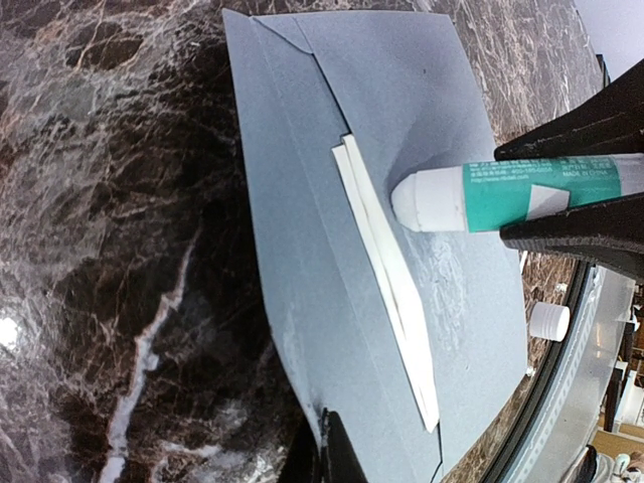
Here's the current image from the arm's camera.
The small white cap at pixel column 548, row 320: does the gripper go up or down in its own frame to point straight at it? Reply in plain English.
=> In gripper coordinates, the vertical direction toward the small white cap at pixel column 548, row 320 is down.
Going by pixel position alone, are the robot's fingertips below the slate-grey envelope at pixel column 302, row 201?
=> Yes.
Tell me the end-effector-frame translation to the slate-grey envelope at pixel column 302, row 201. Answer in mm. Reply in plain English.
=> The TCP reaches the slate-grey envelope at pixel column 302, row 201 after a tool-frame translation of 6 mm left, 59 mm up and 28 mm forward.
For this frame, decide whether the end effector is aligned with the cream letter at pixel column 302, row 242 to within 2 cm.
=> no
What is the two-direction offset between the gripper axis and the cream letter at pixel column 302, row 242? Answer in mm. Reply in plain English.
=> To center the cream letter at pixel column 302, row 242 on the tool axis, the gripper moves 6 mm left and 49 mm up.
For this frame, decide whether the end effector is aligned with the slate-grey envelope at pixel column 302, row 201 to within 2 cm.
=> no
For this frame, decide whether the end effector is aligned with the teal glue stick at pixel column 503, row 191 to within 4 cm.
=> no
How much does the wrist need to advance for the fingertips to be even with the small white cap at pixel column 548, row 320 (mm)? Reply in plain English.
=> Depth-wise, along the approach, the small white cap at pixel column 548, row 320 lies in front of the fingers by 85 mm.
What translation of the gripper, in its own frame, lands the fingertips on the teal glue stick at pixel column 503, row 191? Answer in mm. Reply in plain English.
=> Using the gripper's own axes, the move from the fingertips to the teal glue stick at pixel column 503, row 191 is 53 mm right, 64 mm up and 26 mm forward.
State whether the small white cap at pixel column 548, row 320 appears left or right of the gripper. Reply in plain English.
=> Compared with the jaws, the small white cap at pixel column 548, row 320 is off to the right.
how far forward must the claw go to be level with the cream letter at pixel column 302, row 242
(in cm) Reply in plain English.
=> Counting only the direction the gripper points, the cream letter at pixel column 302, row 242 is ahead of the jaw tips by 2.4 cm.
